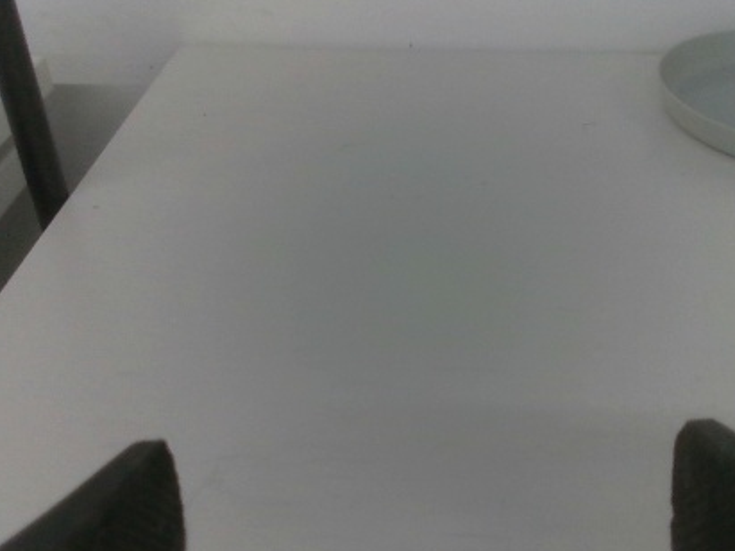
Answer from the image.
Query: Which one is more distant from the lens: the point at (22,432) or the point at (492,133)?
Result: the point at (492,133)
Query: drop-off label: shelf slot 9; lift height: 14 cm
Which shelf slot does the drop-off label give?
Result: The drop-off label gives shelf slot 9.
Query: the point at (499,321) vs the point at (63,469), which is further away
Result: the point at (499,321)
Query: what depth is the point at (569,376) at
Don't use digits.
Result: thirty-two centimetres
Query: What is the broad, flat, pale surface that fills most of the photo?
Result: It looks like a white tabletop.
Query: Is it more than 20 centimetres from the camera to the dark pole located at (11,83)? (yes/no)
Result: yes
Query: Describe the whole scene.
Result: A mostly bare, pale tabletop fills the view, with a pale wall behind it and part of a shallow, round-edged dish or tray at the upper right. A dark pole stands beyond the table's left edge. Two dark gripper fingers show at the bottom corners.
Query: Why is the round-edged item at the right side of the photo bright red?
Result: It isn't bright red; it is a pale grey-white colour.
